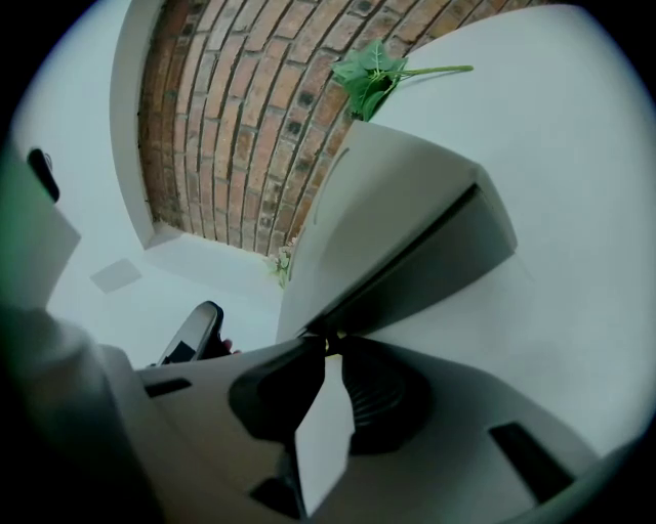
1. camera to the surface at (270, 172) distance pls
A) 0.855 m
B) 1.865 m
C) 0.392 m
C
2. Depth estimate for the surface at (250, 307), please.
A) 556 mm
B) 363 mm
A
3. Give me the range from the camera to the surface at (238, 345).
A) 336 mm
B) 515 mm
B
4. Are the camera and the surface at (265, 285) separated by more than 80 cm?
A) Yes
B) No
B
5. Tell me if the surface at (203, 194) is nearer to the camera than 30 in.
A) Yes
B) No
A
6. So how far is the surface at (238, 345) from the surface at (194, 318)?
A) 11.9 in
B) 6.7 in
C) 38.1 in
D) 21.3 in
D
